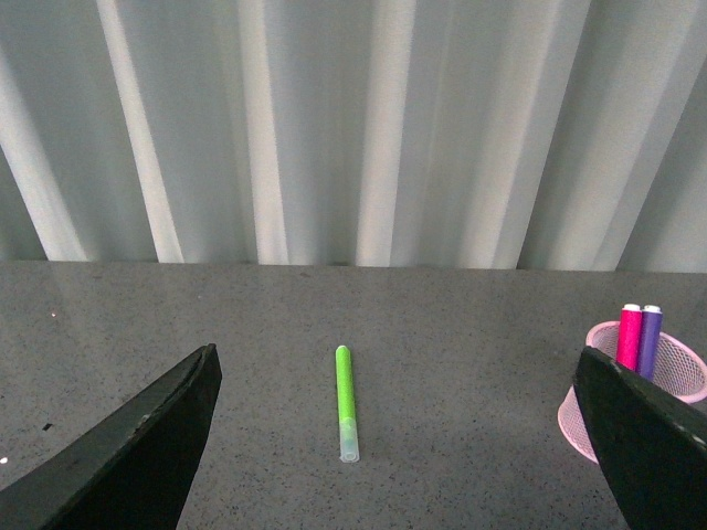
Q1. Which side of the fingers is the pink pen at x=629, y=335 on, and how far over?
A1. right: 8.8 inches

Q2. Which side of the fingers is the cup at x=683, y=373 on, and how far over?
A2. right: 10.8 inches

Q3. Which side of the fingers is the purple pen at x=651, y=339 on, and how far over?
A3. right: 9.3 inches

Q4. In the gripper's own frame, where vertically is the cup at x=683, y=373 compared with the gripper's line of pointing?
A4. down: 7.7 inches

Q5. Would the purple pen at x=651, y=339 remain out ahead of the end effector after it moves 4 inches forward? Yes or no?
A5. yes

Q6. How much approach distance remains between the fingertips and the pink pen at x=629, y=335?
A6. 8.5 inches

